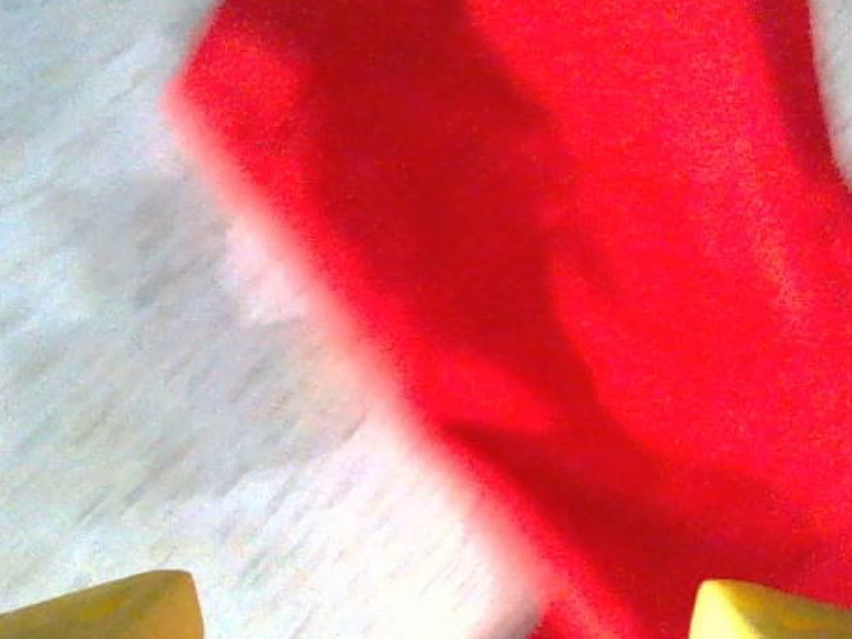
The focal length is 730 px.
Do we move right or left to line up with the rumpled sleeve cloth @ (621, 276)?
Answer: right
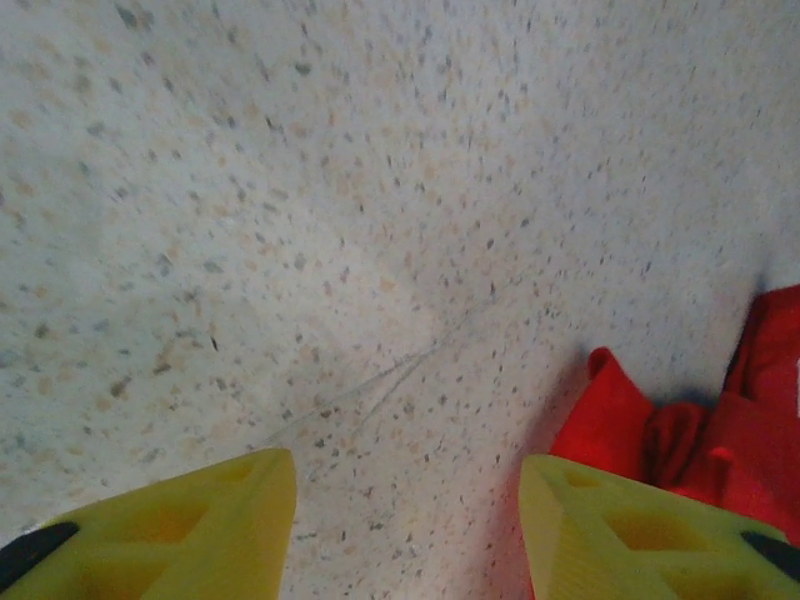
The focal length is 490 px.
Do we move right or left to line up with the t-shirt @ (675, 438)?
Answer: right
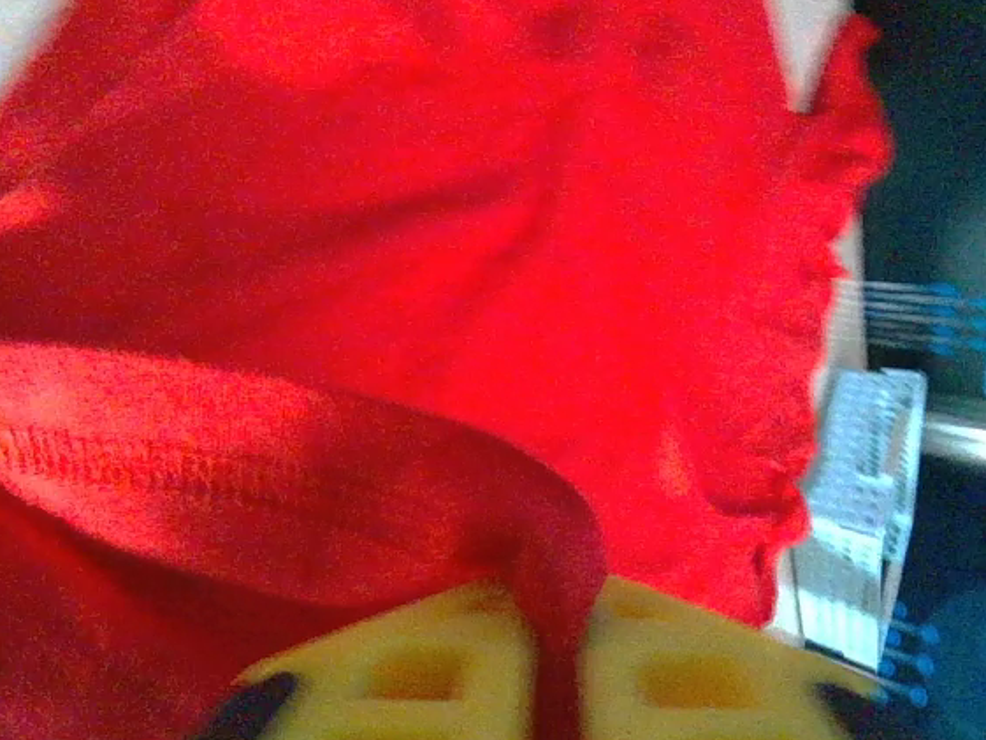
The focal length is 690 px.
Do we move right or left to line up with the t-shirt @ (440, 213)?
Answer: left
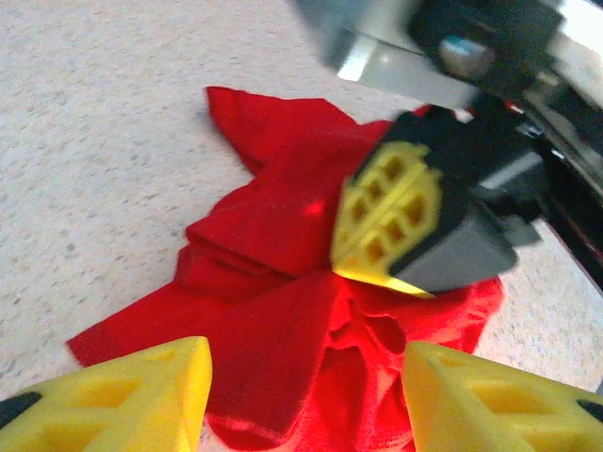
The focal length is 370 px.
Do we move right or left to line up with the shirt @ (274, 245)?
Answer: left
